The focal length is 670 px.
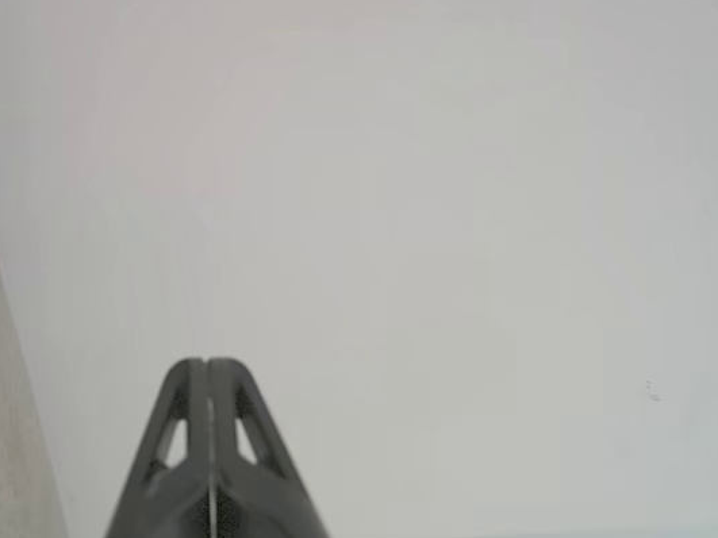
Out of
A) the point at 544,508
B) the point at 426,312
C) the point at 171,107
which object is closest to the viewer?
the point at 171,107

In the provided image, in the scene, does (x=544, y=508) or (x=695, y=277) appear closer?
(x=695, y=277)

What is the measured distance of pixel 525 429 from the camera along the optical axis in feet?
2.462

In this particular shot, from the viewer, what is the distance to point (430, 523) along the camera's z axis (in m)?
0.828

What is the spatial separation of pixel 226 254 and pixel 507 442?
0.371 meters

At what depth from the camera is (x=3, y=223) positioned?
55.8 cm

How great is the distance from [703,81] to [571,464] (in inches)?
16.49

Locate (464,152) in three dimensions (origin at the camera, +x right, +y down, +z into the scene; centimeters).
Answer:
(8.2, -9.6, 57.3)

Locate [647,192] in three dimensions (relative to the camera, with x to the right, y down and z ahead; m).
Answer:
(0.228, -0.063, 0.601)

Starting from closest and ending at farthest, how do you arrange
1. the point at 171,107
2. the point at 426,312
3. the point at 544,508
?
the point at 171,107, the point at 426,312, the point at 544,508

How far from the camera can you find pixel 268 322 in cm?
65.1

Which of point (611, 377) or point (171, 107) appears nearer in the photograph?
point (171, 107)

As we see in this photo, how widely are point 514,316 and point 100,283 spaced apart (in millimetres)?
390

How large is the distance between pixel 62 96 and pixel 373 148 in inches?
10.18

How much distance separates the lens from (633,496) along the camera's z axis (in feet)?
2.689

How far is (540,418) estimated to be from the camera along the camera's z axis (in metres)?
0.742

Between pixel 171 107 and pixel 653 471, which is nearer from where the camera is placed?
pixel 171 107

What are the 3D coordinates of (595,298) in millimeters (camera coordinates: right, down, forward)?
(208, 26, 659)

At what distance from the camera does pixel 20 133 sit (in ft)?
1.707

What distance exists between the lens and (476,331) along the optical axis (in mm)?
676

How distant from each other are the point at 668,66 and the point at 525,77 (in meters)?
0.100

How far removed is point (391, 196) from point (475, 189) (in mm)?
68

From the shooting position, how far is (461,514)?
81.8cm
